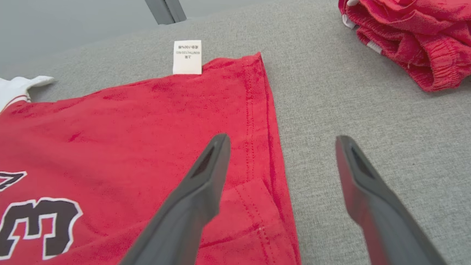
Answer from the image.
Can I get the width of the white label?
2.5 cm or so.

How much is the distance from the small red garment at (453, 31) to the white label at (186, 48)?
It comes to 21.5 cm.

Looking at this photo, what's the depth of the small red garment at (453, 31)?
I'd say 19.1 cm.

